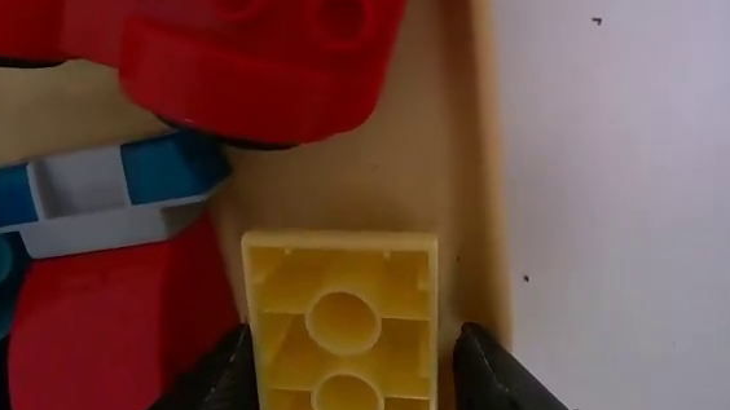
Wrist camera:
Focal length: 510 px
Relative to the gripper, the red block @ (88, 335) is on the left.
The move from the red block @ (88, 335) to the yellow block @ (408, 340) in camera left/right, up/down and forward/back is 2.2 inches to the right, 0.0 inches down and 0.0 inches back.
